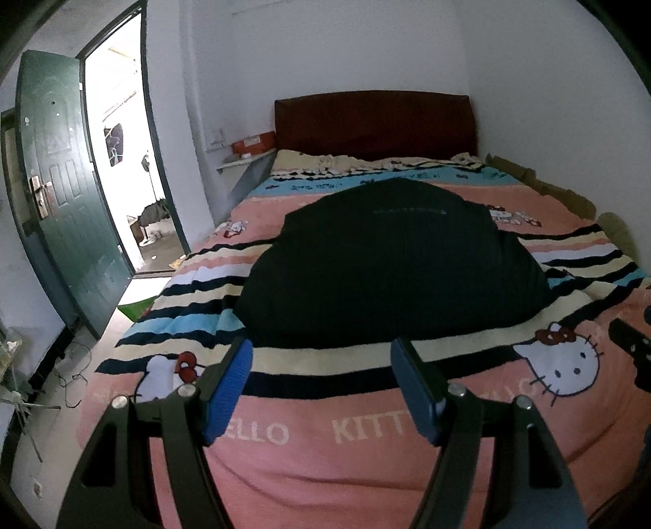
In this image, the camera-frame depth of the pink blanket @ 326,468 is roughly 18 centimetres.
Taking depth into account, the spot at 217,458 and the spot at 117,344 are 39 centimetres apart.
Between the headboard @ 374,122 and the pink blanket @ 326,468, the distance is 178 centimetres.
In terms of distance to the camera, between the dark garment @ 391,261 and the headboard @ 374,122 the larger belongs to the headboard.
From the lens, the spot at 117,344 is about 39 centimetres away.
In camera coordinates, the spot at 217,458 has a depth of 19 centimetres.
